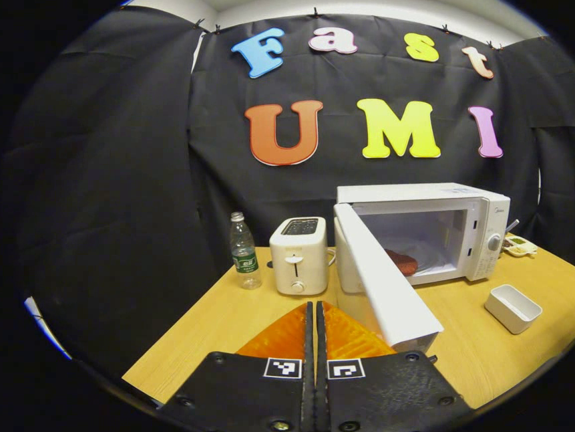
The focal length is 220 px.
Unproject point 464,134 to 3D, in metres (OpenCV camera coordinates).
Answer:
(0.734, -0.395, 0.607)

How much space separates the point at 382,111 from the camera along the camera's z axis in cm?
67.9

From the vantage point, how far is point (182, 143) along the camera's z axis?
2.298ft

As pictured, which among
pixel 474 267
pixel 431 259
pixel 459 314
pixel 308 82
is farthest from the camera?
pixel 308 82

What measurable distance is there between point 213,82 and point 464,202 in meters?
1.00

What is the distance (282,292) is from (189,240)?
1.583 feet

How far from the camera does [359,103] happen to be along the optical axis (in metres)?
0.68

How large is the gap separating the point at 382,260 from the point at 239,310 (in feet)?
1.17

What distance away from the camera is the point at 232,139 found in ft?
2.46

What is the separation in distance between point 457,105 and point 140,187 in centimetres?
131.7

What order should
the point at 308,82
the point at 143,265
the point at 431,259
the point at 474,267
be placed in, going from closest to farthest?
the point at 474,267, the point at 431,259, the point at 143,265, the point at 308,82

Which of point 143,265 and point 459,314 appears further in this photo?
point 143,265

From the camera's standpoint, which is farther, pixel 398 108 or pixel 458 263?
pixel 398 108

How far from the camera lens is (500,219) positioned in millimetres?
276

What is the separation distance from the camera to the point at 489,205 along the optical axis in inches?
11.02

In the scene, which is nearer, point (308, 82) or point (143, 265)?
point (143, 265)

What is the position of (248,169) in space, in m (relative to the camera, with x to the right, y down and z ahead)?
(-0.148, -0.193, 0.770)

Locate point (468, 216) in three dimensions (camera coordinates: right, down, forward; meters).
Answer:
(0.372, 0.005, 0.326)

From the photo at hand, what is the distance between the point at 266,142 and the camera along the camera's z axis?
0.75 m

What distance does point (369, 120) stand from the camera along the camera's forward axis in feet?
2.28

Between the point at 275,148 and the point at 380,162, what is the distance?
399mm

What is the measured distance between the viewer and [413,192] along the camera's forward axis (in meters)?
0.40

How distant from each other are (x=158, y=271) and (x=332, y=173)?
0.77 meters
